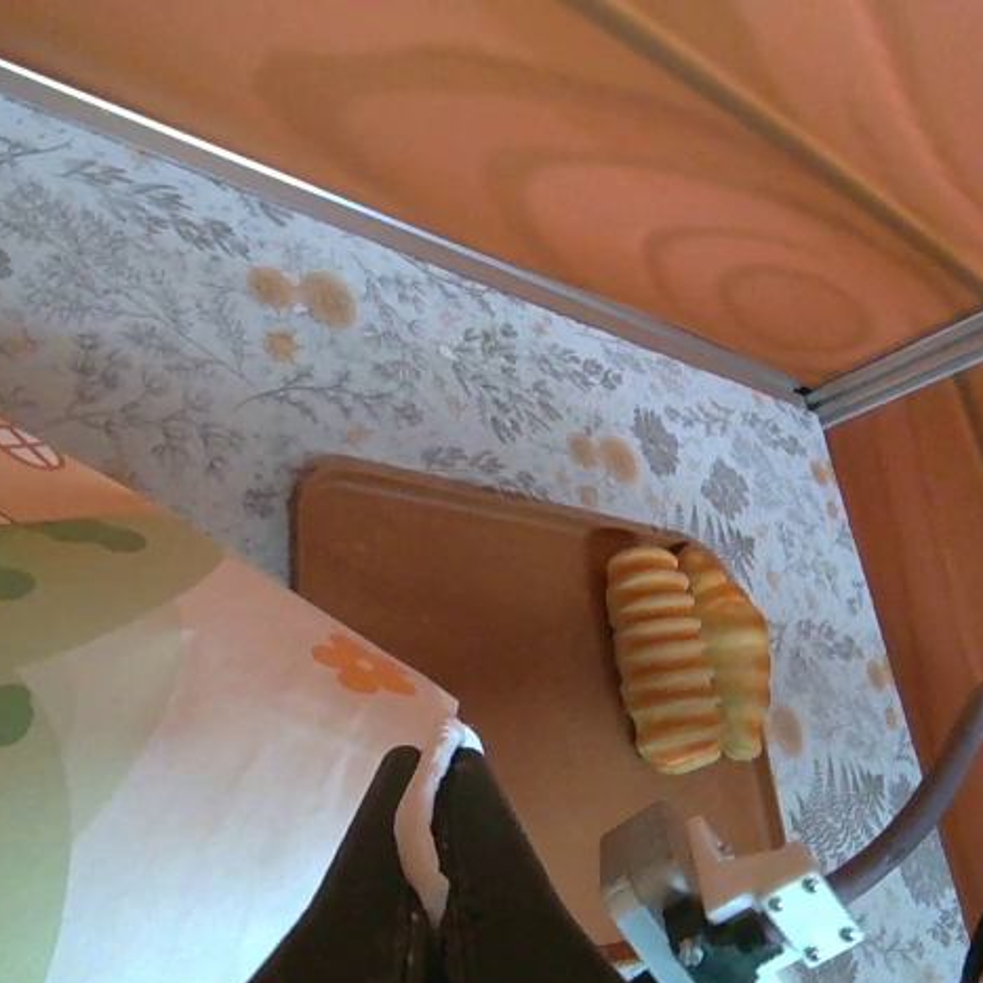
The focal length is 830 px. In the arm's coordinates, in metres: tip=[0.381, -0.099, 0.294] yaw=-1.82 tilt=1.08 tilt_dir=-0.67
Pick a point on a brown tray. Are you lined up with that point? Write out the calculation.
Brown tray: pixel (457, 611)
Where the gripper would land, going straight down: (56, 859)
Error right in the picture ≈ 0.230 m
Error up in the picture ≈ 0.147 m
Picture right, in the arm's axes = (cos(yaw), sin(yaw)) = (cos(-1.82), sin(-1.82)) = (-0.247, -0.969)
Picture up, in the arm's axes = (-sin(yaw), cos(yaw)) = (0.969, -0.247)
Move = error right · picture right + error up · picture up = 0.230 · (-0.247, -0.969) + 0.147 · (0.969, -0.247) = (0.086, -0.259) m
New position = tip + move = (0.381, -0.099) + (0.086, -0.259) = (0.467, -0.358) m
Length of the move = √(0.086² + (-0.259)²) = 0.273 m
Lined up (within 0.02 m)? 0.273 ≥ 0.02, so no
